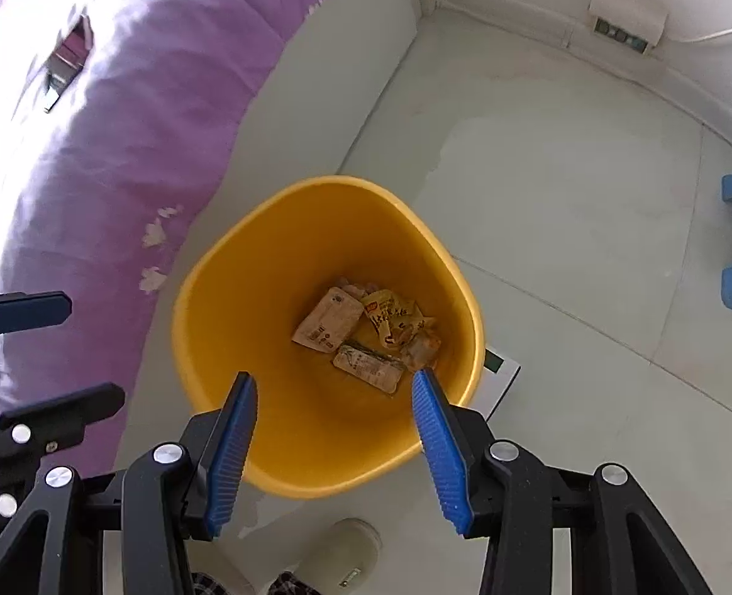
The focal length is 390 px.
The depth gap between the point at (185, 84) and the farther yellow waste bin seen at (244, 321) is 11.5 cm.
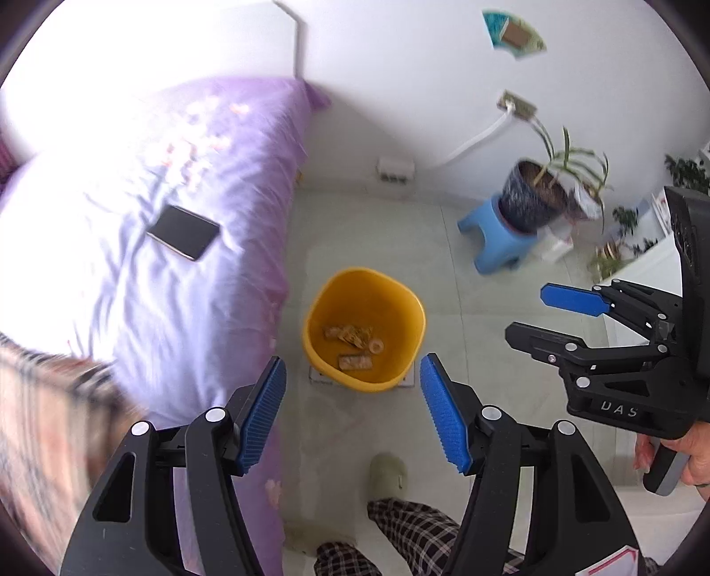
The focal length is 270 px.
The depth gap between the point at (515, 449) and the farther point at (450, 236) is 104.0 cm.
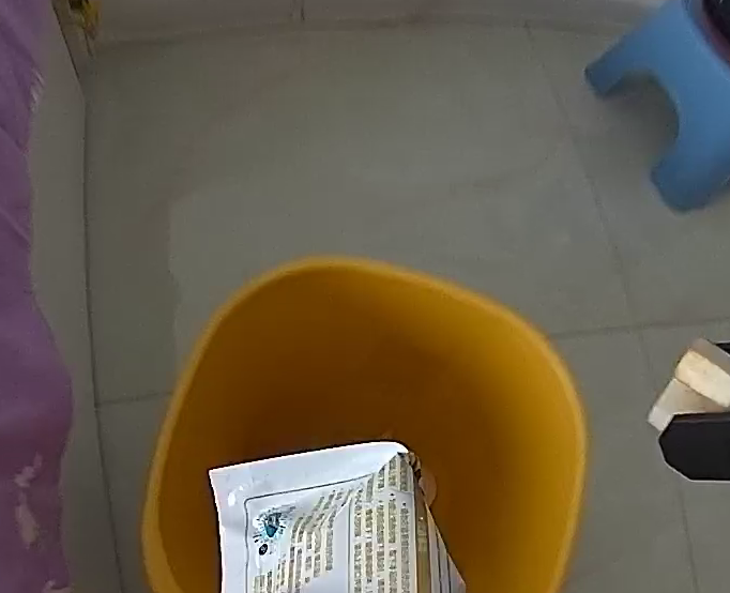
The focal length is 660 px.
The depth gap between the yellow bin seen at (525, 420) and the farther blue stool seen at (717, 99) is 34.7 cm.
